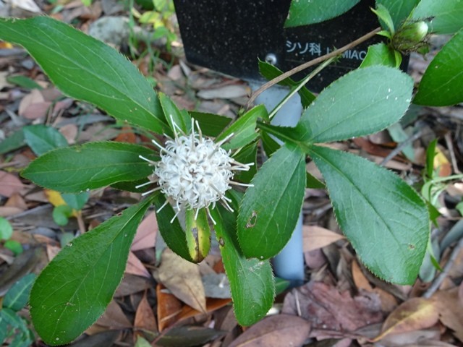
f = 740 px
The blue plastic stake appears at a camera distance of 50 cm.
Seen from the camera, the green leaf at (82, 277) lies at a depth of 34 cm.
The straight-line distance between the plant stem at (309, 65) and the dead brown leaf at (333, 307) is 21 cm.
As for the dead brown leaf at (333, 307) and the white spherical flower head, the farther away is the dead brown leaf.
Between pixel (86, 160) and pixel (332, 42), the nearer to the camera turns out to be pixel (86, 160).
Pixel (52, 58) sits 32 cm from the camera.
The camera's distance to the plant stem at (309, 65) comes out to 36 cm.
